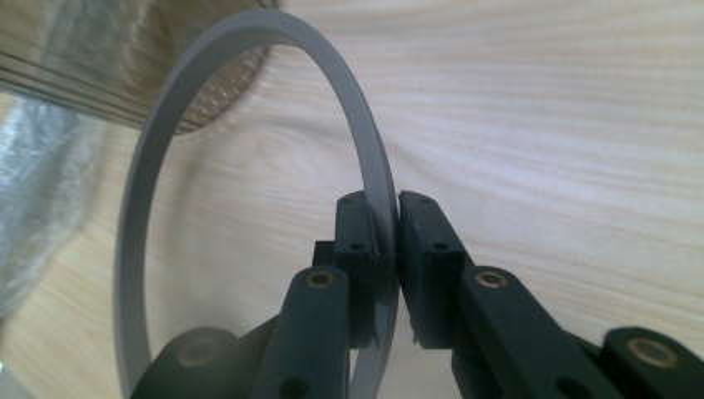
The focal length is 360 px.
In terms of distance to the camera, which is greater: point <20, 75> or point <231, 271>?
A. point <231, 271>
B. point <20, 75>

A. point <231, 271>

In terms of distance to the camera, which is greater: point <155, 255> or point <123, 75>?
A. point <155, 255>
B. point <123, 75>

A. point <155, 255>

In terms of distance to the camera, which is greater: point <35, 220> or point <339, 251>?
A. point <35, 220>
B. point <339, 251>

A. point <35, 220>

Guess how far point <331, 105> is from the lens.
A. 127 millimetres
B. 228 millimetres
C. 71 millimetres

B. 228 millimetres

How far would I have to move to get from point <20, 75> to point <123, 75> in a straight line?
A. 94 millimetres
B. 44 millimetres
C. 200 millimetres

B. 44 millimetres

